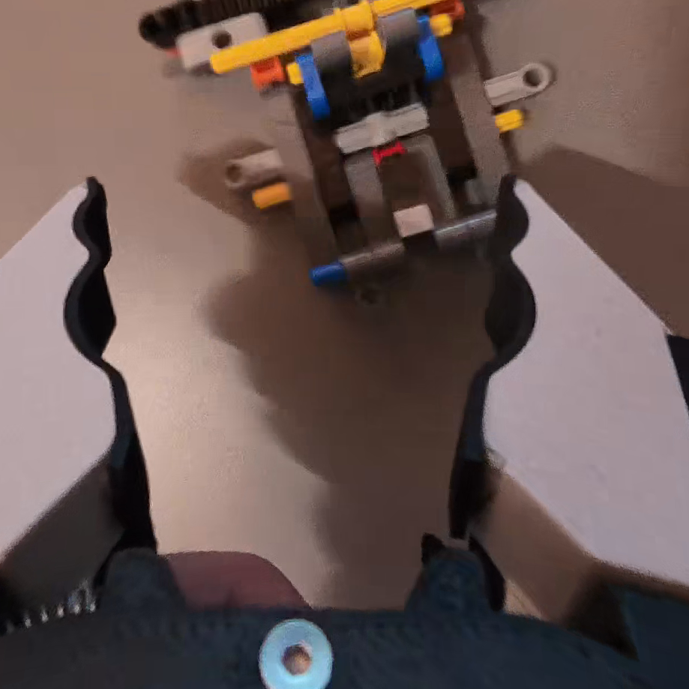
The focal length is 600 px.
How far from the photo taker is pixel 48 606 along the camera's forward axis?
2.74 inches

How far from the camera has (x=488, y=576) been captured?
0.085 m

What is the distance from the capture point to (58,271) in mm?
96

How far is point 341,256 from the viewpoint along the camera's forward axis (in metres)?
0.160

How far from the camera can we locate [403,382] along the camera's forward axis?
0.172m

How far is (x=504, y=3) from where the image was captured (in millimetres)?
152

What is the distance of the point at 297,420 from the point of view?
17.5 centimetres

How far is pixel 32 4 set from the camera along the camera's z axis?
158mm
